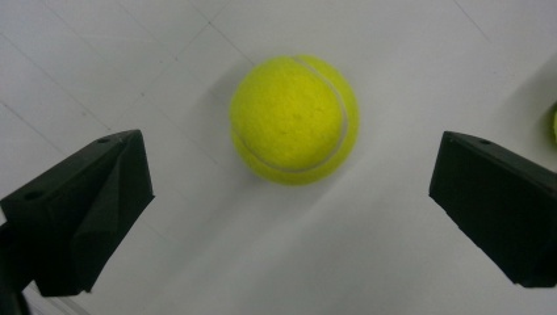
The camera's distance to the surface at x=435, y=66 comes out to 18.5 centimetres.
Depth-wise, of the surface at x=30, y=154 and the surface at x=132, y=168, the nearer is the surface at x=132, y=168.
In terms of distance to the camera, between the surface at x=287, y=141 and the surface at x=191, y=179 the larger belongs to the surface at x=191, y=179.
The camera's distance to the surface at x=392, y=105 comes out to 18.6 centimetres.
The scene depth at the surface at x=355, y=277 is 19.5 centimetres.
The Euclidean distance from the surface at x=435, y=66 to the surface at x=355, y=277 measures 15.2 centimetres.
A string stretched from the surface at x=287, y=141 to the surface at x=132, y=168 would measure 6.2 centimetres.
